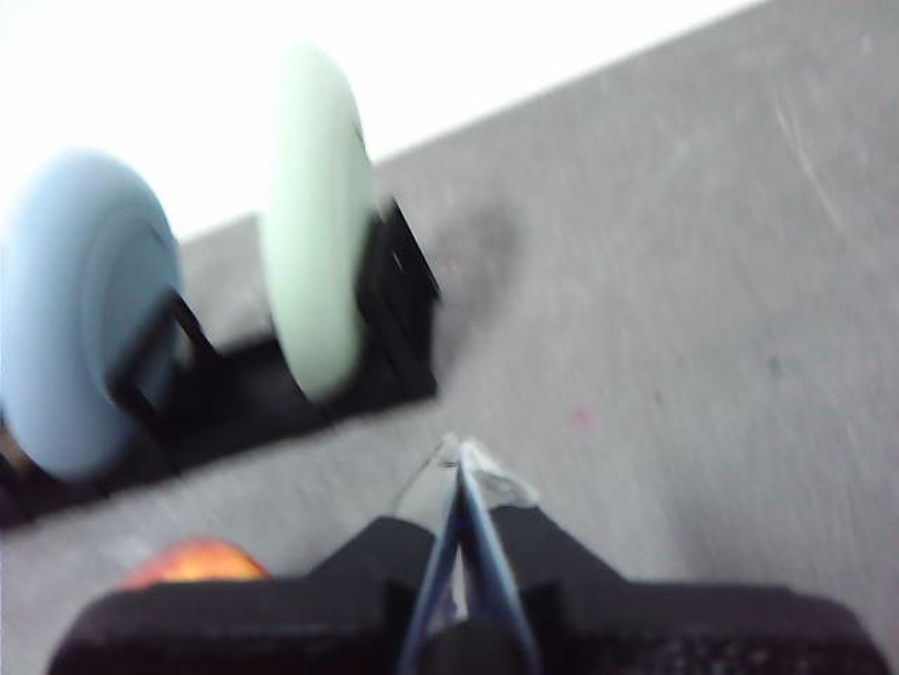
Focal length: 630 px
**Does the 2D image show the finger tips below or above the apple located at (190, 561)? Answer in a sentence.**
In the 2D image, the finger tips are above the apple located at (190, 561).

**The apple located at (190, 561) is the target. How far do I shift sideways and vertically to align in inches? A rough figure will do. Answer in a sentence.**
Depth aside, aligning with the apple located at (190, 561) needs a move of 4 in left and 4 in down.

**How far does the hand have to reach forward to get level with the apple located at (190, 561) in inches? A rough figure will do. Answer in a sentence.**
Ignoring sideways offset, the apple located at (190, 561) is ahead of the fingertips along the approach axis by 3 in.

